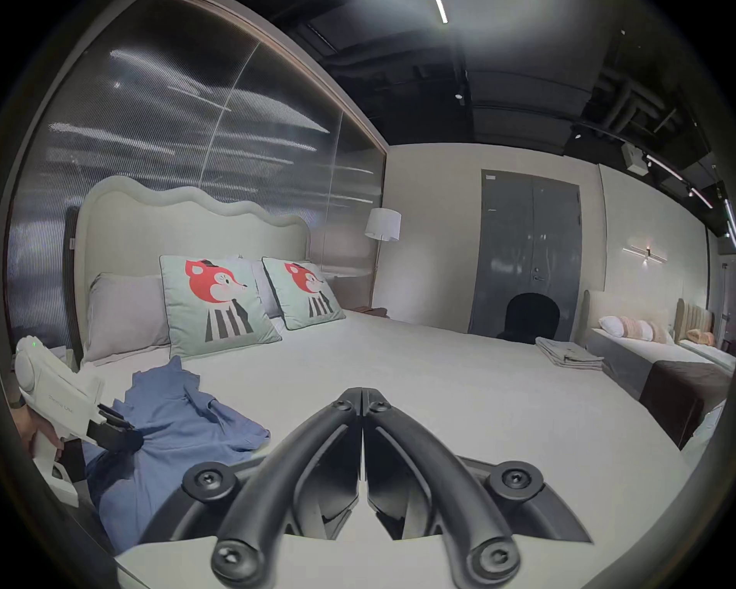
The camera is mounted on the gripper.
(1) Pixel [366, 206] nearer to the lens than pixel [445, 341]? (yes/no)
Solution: no
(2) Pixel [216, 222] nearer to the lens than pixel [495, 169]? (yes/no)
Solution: yes
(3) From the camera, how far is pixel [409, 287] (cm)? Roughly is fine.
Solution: 288 cm
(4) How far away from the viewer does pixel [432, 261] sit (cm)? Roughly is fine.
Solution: 274 cm
